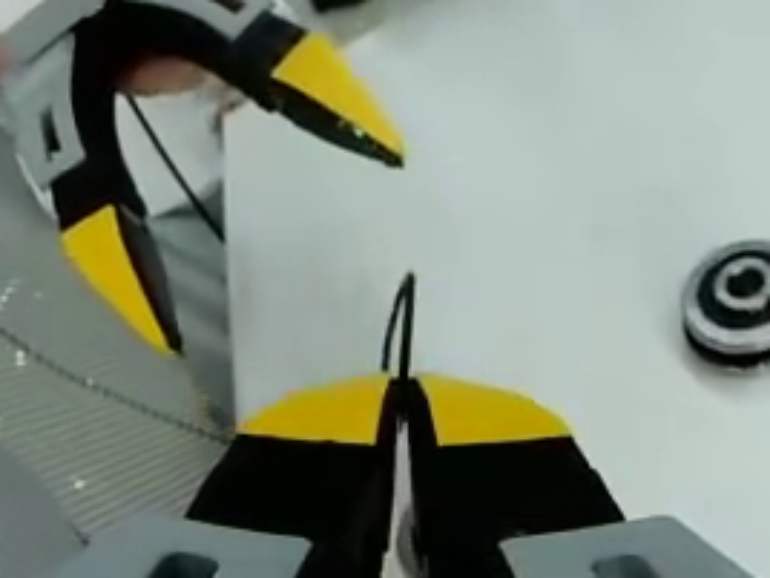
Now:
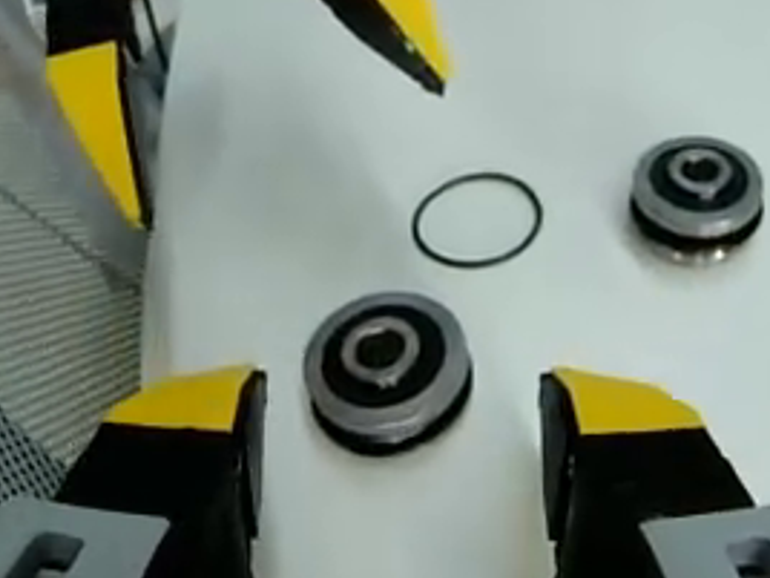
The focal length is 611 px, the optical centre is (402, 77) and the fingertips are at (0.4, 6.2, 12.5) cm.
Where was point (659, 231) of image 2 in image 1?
[717, 353]
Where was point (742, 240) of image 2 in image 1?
out of view
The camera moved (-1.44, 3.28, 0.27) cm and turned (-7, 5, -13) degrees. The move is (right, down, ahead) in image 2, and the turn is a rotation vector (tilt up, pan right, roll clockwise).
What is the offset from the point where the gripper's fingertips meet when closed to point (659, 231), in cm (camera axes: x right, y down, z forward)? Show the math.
In image 1: (717, 353)
Lens distortion: too large to triangulate
Depth by eye ≈ 16.1 cm
Right of the camera ≈ 7.4 cm
Down from the camera ≈ 4.4 cm
From the fingertips = (right, down, depth) - fingertips = (7.4, 4.4, 16.1) - (0.4, 6.2, 12.5) = (7.0, -1.8, 3.6) cm
Between the fingers? no
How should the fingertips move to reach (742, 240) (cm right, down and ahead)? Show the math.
In image 1: out of view, so can't triangulate
Depth by eye ≈ 15.3 cm
Right of the camera ≈ 9.9 cm
Down from the camera ≈ 4.7 cm
From the fingertips = (right, down, depth) - fingertips = (9.9, 4.7, 15.3) - (0.4, 6.2, 12.5) = (9.5, -1.5, 2.8) cm
Between the fingers? no
